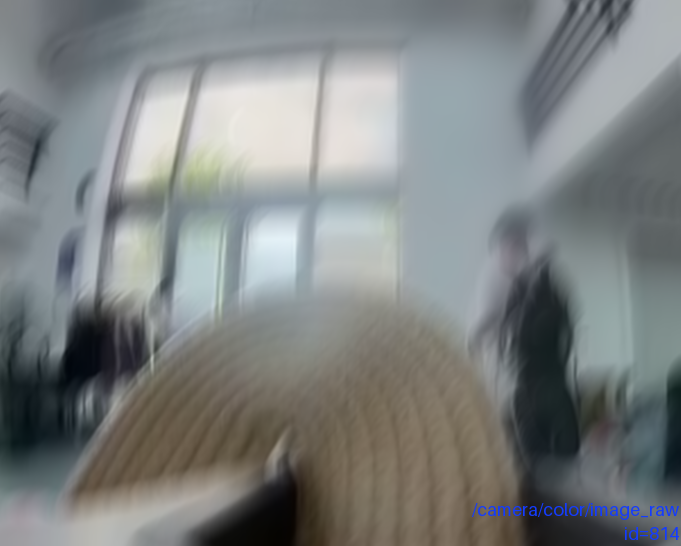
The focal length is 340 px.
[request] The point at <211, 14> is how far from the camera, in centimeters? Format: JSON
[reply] {"estimate_cm": 348}
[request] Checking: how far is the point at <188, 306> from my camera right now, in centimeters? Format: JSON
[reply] {"estimate_cm": 367}
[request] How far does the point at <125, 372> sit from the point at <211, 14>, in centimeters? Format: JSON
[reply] {"estimate_cm": 394}
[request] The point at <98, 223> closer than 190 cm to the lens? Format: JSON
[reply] {"estimate": false}
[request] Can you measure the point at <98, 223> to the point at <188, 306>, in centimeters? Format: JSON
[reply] {"estimate_cm": 155}
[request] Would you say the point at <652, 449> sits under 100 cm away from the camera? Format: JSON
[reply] {"estimate": false}
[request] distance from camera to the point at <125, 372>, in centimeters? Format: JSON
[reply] {"estimate_cm": 304}
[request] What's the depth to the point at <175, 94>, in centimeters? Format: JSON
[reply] {"estimate_cm": 415}
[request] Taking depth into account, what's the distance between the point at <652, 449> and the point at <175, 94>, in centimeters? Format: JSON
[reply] {"estimate_cm": 648}
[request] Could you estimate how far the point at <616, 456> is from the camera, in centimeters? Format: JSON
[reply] {"estimate_cm": 161}
